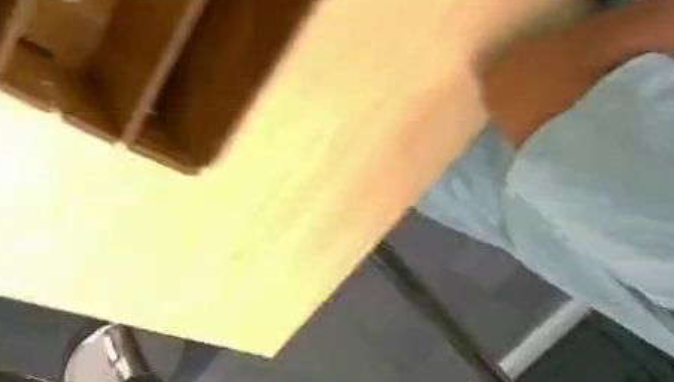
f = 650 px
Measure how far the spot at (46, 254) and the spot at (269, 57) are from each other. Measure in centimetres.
23.9

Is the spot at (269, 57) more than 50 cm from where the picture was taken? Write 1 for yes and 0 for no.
0

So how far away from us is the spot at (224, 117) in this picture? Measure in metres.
0.257

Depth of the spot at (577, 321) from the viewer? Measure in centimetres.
311.8

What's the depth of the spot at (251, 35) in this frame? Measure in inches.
10.0

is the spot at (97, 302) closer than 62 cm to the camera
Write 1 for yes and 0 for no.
1

